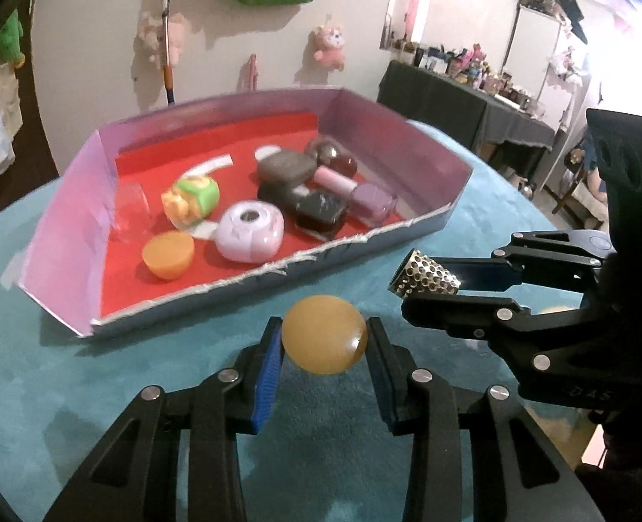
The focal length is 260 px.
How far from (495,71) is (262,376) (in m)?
2.37

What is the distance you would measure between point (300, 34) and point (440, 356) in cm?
134.0

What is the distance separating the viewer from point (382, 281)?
0.604 feet

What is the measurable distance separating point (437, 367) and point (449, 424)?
0.331 feet

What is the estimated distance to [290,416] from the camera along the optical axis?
120 millimetres

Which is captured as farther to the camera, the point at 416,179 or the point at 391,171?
the point at 391,171

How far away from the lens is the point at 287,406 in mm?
124

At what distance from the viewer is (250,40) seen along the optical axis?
83.1cm

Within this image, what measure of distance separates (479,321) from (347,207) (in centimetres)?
13.6

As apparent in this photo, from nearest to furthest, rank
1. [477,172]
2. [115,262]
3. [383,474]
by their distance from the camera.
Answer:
[383,474]
[115,262]
[477,172]

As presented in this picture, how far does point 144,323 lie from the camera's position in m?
0.12

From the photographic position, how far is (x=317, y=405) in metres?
0.13

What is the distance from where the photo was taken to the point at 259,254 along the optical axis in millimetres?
165

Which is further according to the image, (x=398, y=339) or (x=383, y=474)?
(x=398, y=339)

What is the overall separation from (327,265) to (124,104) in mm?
1249

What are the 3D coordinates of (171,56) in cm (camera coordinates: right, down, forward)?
(-57.0, -77.6, 65.8)

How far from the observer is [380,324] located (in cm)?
11.3

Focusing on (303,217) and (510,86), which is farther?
(510,86)

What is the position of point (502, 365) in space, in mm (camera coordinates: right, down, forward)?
(129, 75, 146)

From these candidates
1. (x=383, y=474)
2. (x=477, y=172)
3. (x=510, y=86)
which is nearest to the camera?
(x=383, y=474)

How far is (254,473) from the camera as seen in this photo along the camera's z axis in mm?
97

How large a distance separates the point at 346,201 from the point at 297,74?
1.22 metres

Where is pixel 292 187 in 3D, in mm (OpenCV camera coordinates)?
(-27, -67, 237)
